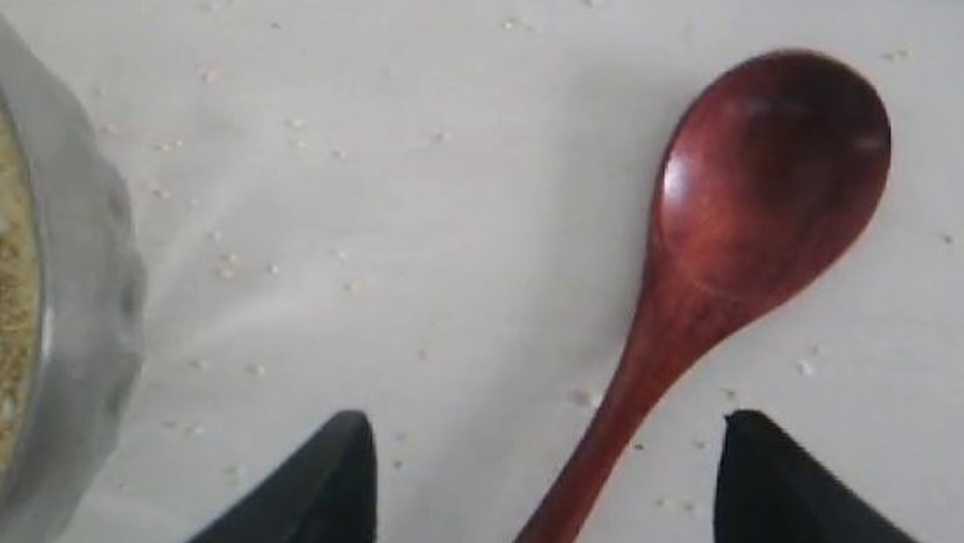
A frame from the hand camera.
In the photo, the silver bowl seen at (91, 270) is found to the left of the gripper.
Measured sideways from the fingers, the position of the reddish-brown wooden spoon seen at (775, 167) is 5 cm to the right.
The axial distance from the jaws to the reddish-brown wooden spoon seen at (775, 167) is 7 cm.
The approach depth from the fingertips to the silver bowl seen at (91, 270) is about 3 cm.
